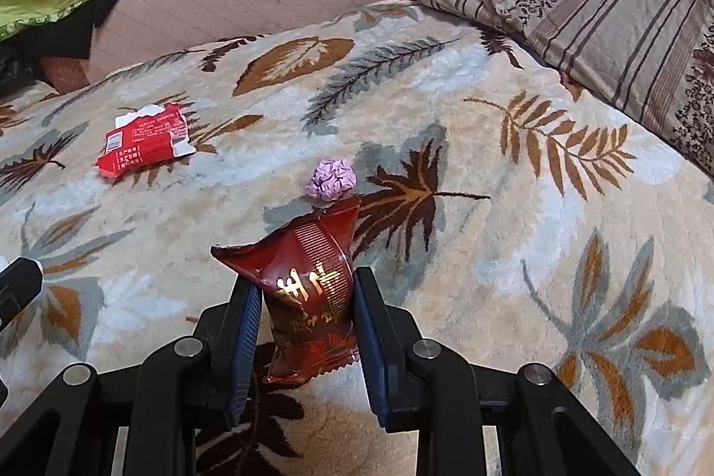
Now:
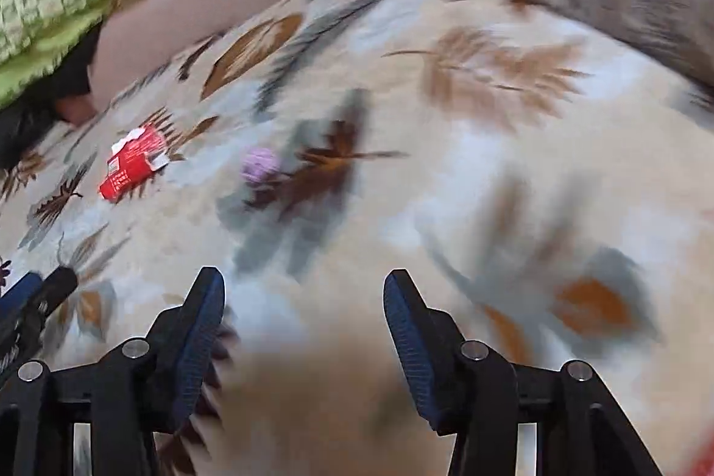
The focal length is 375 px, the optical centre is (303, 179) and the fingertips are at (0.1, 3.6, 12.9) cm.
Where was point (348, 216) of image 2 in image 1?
[436, 251]
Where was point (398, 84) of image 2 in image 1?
[475, 131]
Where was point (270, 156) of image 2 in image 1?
[352, 173]
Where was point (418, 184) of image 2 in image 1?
[507, 230]
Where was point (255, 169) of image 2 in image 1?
[331, 183]
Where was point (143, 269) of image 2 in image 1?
[151, 274]
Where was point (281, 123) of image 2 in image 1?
[343, 140]
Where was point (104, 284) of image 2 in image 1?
[87, 283]
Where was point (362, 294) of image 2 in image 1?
[463, 334]
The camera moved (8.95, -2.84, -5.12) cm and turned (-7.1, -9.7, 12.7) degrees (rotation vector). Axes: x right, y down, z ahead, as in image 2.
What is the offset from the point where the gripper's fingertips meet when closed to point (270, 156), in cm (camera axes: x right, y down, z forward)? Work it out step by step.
In image 1: (352, 173)
Lens distortion: small
Corrected for the turn = (352, 173) rotated by (7.1, 9.7, -12.7) degrees = (411, 107)
Shift in x = 411 - 270 = 141 px
Pixels from centre = 411 - 303 = 108 px
Depth = (focal length * move right - pixels from centre * move ahead) / shift = (375 * 8.95 - 108 * (-5.12)) / 141 = (3356.25 - (-552.96)) / 141 = 3909.21 / 141 = 27.7 cm
Right of the camera = (x - centre x) * depth / focal length = (270 - 303) * 27.7 / 375 = -2.4 cm
Down from the camera = (y - centre y) * depth / focal length = (156 - 179) * 27.7 / 375 = -1.7 cm
From the fingertips = (right, down, depth) - fingertips = (-2.4, -1.7, 27.7) - (0.1, 3.6, 12.9) = (-2.5, -5.3, 14.8) cm
Would closing now pinch that exact spot? no
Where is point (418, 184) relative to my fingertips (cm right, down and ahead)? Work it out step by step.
In image 1: (507, 230)
Lens distortion: too large to triangulate
Depth by eye ~ 23.5 cm
Right of the camera ~ 7.5 cm
Down from the camera ~ 0.4 cm
From the fingertips = (right, down, depth) - fingertips = (7.5, 0.4, 23.5) - (0.1, 3.6, 12.9) = (7.4, -3.2, 10.6) cm
Would closing now pinch that exact spot? no
